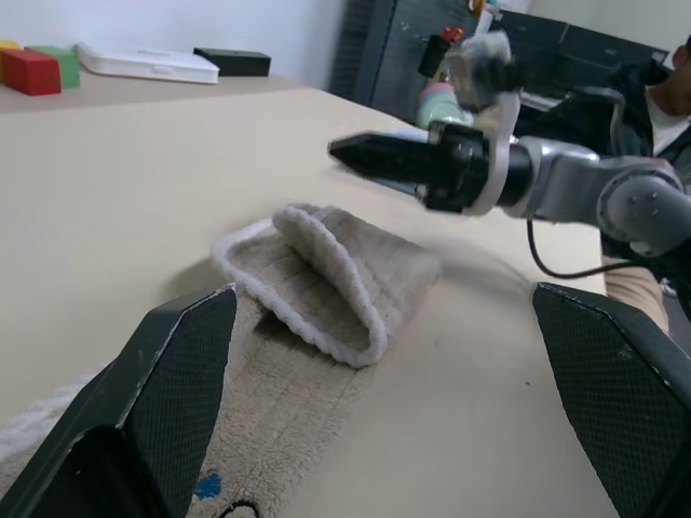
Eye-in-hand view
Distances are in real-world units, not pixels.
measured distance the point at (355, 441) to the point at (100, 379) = 148 millimeters
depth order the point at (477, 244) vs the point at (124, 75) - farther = the point at (124, 75)
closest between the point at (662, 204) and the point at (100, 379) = the point at (100, 379)
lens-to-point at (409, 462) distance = 189 millimeters
